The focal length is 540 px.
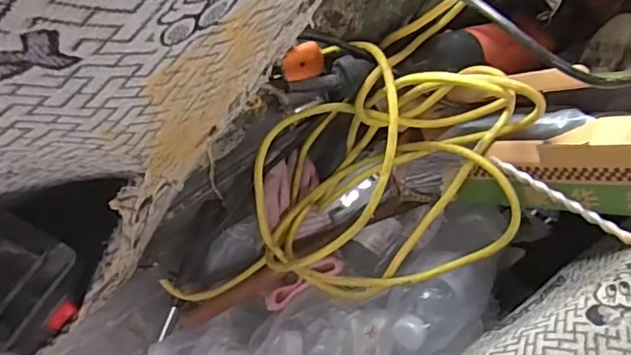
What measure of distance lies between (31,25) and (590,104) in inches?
18.96

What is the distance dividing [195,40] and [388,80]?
29.7 cm

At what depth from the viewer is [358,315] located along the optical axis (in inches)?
21.89

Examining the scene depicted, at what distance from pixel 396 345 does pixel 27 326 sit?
0.342 metres

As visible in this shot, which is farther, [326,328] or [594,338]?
[326,328]

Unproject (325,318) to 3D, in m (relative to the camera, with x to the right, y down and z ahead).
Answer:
(0.011, 0.141, 0.549)

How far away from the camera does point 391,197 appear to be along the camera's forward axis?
60.0 centimetres

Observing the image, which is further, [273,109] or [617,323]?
[273,109]

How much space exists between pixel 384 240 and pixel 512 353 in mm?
246

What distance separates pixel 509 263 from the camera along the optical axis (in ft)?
2.196

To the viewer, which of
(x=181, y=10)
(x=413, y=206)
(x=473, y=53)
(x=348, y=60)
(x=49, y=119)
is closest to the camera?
(x=181, y=10)

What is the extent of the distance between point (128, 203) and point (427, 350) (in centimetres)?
35.9

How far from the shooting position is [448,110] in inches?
20.72

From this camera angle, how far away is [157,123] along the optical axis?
242mm

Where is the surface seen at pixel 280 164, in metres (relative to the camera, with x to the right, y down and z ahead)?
(-0.039, -0.015, 0.603)

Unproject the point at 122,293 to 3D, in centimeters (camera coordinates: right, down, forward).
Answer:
(-23.2, 14.0, 67.8)

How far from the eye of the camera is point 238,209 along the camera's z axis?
0.622 m

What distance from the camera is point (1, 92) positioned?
0.518ft

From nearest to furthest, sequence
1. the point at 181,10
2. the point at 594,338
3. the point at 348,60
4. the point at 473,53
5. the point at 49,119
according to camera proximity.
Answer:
the point at 181,10, the point at 49,119, the point at 594,338, the point at 348,60, the point at 473,53

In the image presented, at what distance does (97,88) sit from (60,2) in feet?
0.204

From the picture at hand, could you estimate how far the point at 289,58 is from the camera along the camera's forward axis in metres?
0.516

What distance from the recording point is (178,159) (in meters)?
0.326

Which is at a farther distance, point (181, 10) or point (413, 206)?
point (413, 206)
